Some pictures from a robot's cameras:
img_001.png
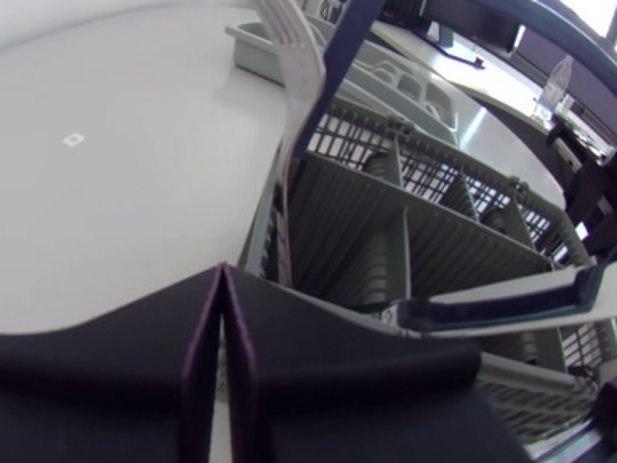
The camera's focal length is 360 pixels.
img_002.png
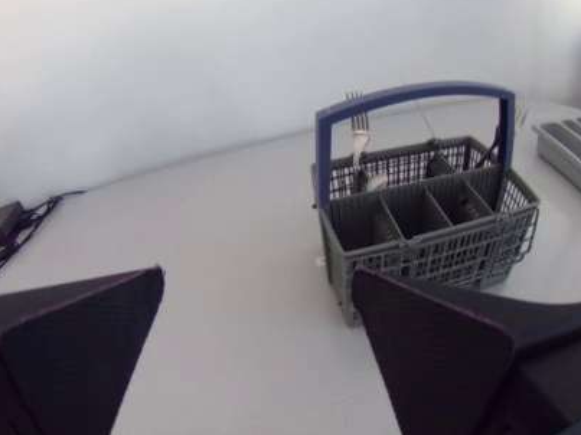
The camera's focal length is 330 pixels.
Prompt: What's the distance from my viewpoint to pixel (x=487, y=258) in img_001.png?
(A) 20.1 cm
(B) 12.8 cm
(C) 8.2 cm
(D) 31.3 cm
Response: A

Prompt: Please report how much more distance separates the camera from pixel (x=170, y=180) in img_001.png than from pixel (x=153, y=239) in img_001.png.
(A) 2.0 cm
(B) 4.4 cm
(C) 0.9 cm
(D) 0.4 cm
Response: B

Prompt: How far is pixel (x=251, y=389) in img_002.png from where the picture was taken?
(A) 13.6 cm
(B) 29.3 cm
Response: B

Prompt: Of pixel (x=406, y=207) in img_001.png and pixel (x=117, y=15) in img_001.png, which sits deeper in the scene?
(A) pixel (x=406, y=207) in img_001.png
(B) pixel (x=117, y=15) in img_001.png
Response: B

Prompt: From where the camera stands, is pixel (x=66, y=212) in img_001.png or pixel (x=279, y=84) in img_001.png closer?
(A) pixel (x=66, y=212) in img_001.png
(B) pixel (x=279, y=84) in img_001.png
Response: A

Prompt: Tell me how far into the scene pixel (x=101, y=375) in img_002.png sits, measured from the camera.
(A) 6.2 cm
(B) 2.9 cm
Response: A

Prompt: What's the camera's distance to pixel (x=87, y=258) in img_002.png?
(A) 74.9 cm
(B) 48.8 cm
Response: B

